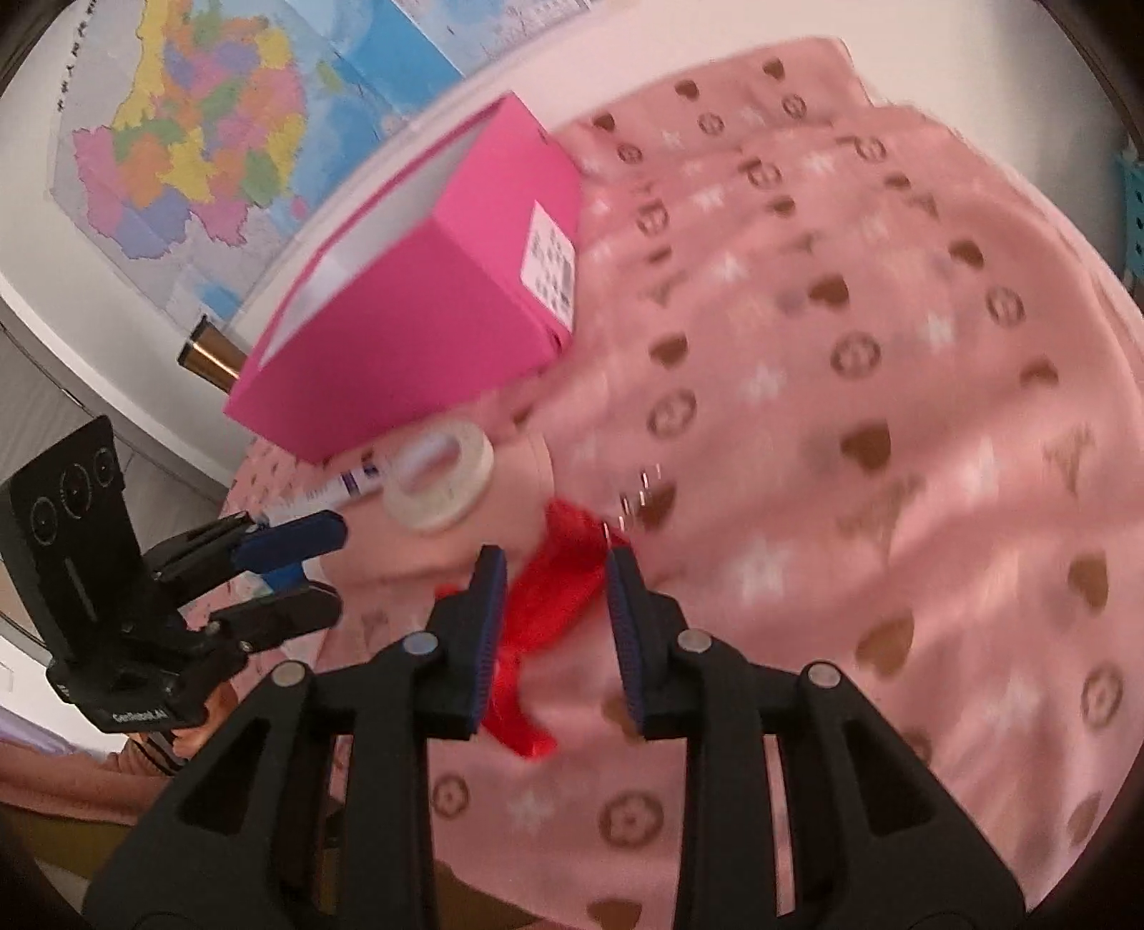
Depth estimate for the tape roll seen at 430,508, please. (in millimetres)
185 millimetres

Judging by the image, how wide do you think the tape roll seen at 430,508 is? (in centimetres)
5.8 centimetres

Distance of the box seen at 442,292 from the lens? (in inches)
7.7 inches

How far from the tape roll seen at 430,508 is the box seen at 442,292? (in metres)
0.101 metres

